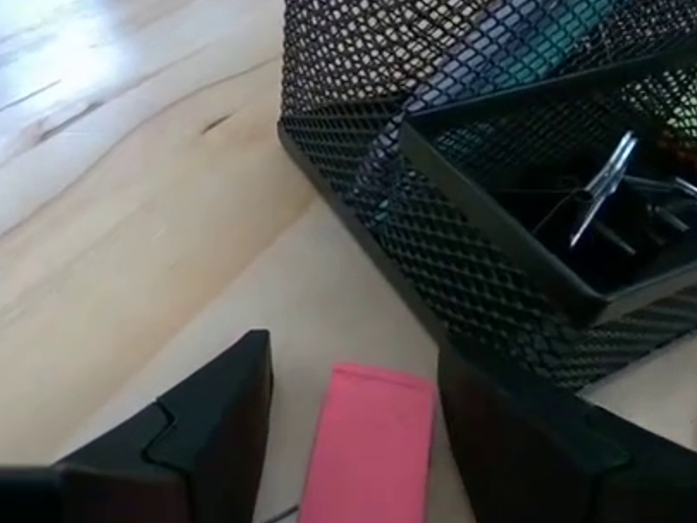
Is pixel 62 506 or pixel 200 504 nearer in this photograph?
pixel 62 506

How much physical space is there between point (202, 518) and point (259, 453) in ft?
0.101

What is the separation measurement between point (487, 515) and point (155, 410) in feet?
0.172

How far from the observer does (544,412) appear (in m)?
0.074

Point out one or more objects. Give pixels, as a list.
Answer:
- pink eraser (360, 468)
- organizer (563, 210)

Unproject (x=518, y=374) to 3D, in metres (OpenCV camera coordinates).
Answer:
(0.026, 0.017, 0.088)

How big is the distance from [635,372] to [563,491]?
0.256ft

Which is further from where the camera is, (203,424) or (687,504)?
(203,424)

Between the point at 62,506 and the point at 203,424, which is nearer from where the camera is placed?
the point at 62,506

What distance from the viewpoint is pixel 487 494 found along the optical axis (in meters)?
0.085

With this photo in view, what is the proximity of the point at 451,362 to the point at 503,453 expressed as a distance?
0.070 ft

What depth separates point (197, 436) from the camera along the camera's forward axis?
0.065m

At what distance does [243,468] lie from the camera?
8.0 centimetres

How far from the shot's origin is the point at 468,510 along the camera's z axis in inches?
4.02

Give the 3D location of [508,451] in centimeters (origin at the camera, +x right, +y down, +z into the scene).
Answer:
(2.2, 2.6, 7.8)

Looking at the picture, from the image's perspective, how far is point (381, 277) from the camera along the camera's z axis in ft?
0.454

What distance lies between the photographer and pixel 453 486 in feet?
0.344

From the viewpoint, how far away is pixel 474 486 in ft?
0.296
